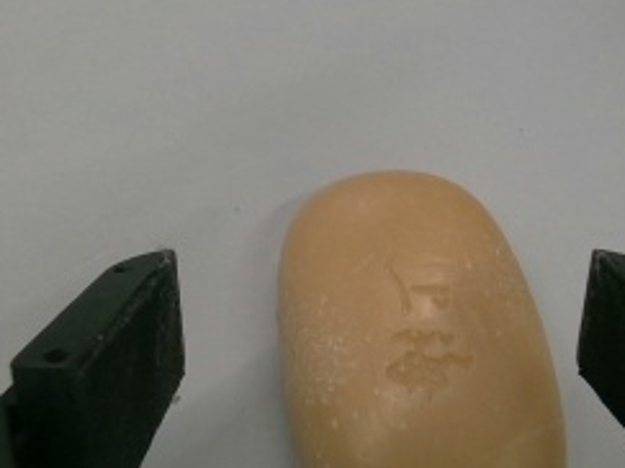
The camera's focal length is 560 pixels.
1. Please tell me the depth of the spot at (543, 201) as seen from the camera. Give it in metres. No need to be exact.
about 0.16 meters
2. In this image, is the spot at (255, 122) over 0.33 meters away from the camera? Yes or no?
no
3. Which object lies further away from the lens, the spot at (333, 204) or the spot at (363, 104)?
the spot at (363, 104)
